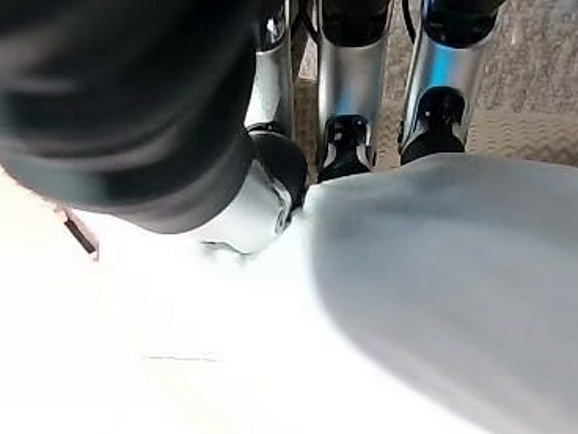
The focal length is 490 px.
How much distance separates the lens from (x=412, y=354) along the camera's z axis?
0.124 meters

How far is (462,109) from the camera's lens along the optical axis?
6.16 inches

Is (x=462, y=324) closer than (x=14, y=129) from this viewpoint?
No

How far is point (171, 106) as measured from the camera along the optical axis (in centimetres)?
7.9

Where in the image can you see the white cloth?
(550,331)

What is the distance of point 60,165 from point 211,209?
34 mm

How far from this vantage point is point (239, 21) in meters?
0.080

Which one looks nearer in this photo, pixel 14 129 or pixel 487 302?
pixel 14 129

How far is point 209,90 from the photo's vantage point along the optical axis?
0.279 feet

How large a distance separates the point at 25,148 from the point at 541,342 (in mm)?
120

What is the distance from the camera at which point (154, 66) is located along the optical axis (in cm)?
7.3

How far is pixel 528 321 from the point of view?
0.413ft

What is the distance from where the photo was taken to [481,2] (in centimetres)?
13.0

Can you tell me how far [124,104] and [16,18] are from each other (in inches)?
0.71

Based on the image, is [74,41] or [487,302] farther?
[487,302]

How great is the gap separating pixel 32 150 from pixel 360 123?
0.346 ft

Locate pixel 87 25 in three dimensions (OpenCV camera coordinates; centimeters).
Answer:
(-2.5, -2.3, 6.3)

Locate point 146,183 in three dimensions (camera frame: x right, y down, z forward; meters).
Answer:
(-0.026, -0.006, 0.092)
